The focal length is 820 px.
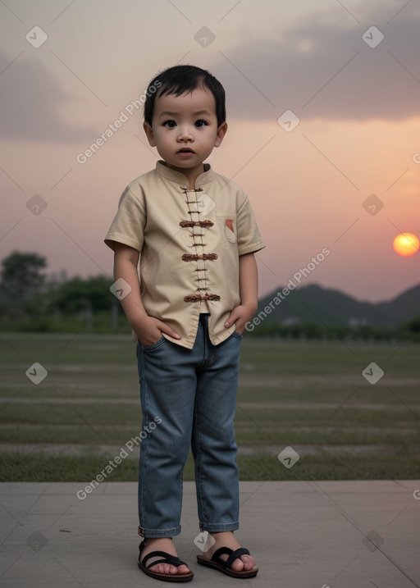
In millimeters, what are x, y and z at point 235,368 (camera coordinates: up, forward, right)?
(-247, 2721, 83)

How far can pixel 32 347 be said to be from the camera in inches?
1128

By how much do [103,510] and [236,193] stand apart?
4.65 feet

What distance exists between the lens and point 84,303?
54844 millimetres

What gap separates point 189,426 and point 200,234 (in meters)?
0.63

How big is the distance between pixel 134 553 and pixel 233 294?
93cm

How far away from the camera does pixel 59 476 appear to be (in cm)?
432

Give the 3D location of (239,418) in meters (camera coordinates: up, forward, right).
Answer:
(-1.39, 9.20, 0.33)

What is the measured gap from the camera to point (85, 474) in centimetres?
441

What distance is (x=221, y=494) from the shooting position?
271 centimetres

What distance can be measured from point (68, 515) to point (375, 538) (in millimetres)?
1176

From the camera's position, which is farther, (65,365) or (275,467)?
(65,365)

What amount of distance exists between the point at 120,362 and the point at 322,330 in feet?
102

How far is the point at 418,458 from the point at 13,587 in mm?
3554

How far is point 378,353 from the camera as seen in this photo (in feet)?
113

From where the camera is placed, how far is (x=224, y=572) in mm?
2574

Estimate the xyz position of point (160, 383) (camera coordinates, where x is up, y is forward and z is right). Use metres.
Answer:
(-0.28, 2.61, -0.16)

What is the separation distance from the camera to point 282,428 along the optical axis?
25.5 feet

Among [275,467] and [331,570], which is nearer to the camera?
[331,570]

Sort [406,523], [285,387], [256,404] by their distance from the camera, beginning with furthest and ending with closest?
1. [285,387]
2. [256,404]
3. [406,523]

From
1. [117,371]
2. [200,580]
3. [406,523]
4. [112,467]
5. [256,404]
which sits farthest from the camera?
[117,371]

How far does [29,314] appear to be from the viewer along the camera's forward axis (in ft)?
166
